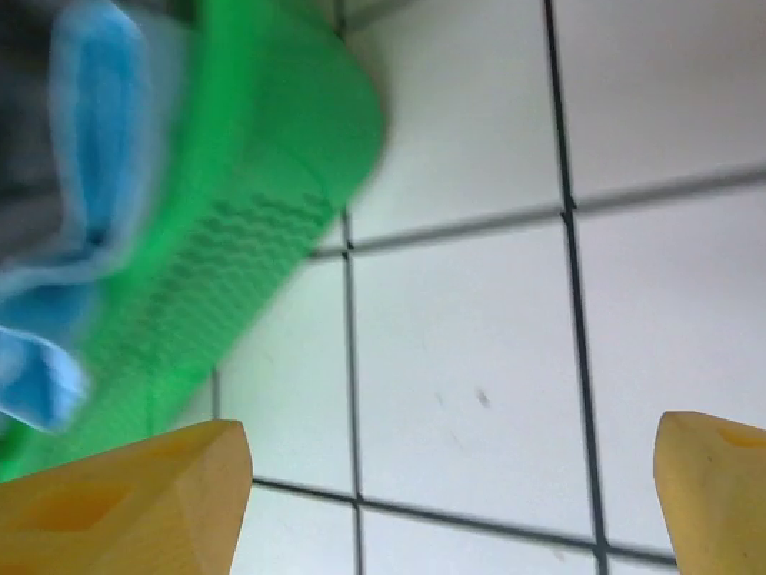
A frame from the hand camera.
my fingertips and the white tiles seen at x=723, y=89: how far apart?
12.3cm
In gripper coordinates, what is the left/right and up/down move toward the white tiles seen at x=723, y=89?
7.6cm to the right, then 4.0cm up
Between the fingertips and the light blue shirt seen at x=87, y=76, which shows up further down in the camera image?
The fingertips
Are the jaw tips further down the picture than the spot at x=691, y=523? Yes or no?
No
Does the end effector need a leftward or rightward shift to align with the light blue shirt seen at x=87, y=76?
Left
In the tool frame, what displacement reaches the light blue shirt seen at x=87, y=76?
8.4cm to the left, then 4.8cm up, then 6.6cm forward
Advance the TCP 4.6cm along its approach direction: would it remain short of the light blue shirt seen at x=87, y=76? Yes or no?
Yes
